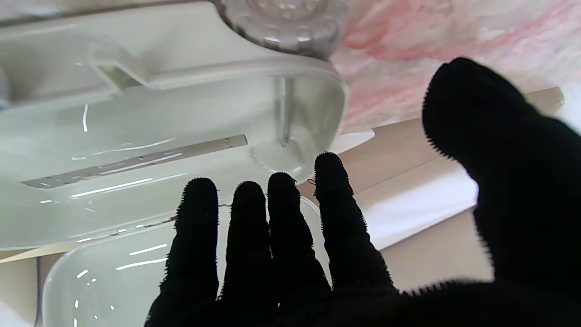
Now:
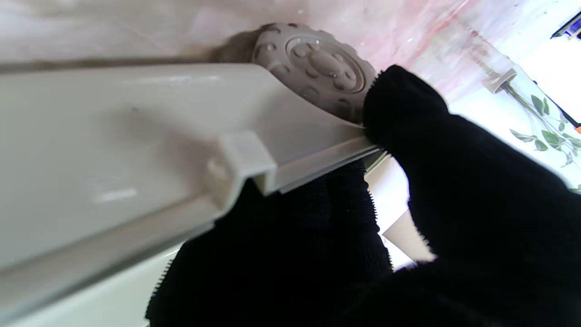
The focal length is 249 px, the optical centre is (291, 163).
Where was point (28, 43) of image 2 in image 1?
out of view
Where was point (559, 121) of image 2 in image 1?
out of view
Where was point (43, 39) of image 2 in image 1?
out of view
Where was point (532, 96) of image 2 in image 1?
out of view
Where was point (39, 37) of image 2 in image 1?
out of view
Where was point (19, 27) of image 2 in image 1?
out of view
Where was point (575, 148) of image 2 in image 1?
out of view
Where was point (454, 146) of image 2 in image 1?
moved
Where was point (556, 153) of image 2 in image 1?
out of view
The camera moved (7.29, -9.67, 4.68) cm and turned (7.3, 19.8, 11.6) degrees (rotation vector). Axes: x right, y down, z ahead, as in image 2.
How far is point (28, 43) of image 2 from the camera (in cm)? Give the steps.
Same point in image 1: out of view, so can't triangulate
Depth ~ 6.4 cm
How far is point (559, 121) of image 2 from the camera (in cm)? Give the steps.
Same point in image 1: out of view, so can't triangulate
Depth ~ 87.4 cm
